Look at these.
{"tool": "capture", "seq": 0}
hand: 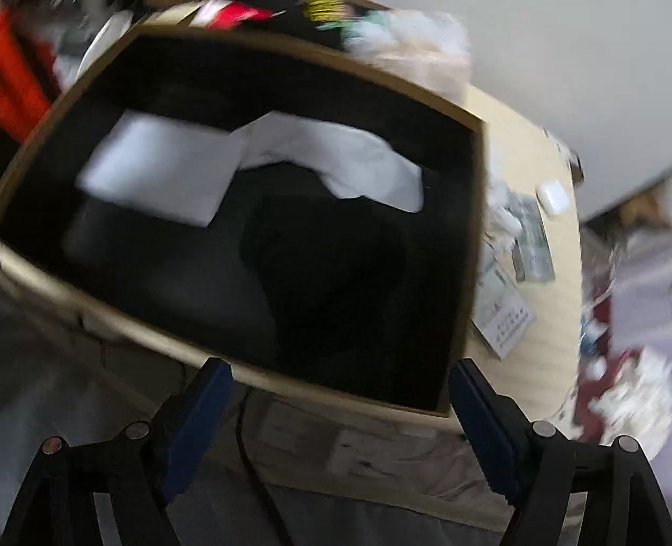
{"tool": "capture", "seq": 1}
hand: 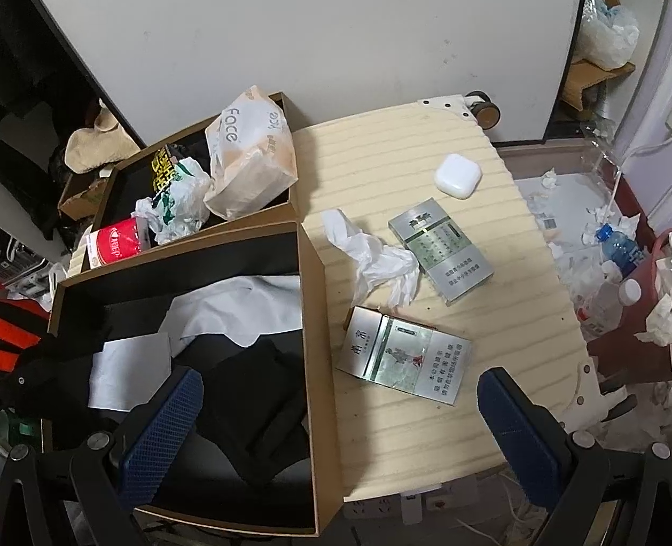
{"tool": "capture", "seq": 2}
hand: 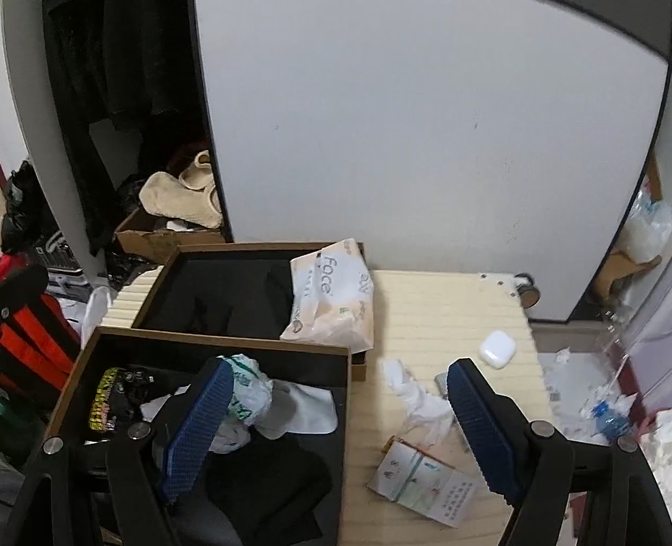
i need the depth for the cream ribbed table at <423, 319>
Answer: ~17.0 inches
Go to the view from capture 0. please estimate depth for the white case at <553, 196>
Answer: ~13.0 inches
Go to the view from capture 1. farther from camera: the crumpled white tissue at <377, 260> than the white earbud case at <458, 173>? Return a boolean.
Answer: false
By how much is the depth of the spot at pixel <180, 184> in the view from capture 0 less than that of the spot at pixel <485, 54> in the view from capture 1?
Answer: 5.2 inches
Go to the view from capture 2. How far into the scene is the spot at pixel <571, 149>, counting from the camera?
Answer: ~14.6 inches
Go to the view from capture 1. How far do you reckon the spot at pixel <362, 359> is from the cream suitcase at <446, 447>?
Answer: ~4.1 inches
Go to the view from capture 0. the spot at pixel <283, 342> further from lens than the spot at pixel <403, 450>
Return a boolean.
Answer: false
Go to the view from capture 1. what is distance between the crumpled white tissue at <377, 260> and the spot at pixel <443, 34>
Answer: ~13.3 inches
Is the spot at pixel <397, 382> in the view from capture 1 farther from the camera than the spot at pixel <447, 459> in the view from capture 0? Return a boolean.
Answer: false
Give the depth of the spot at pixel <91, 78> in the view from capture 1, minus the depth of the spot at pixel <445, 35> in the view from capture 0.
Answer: 1.9 inches
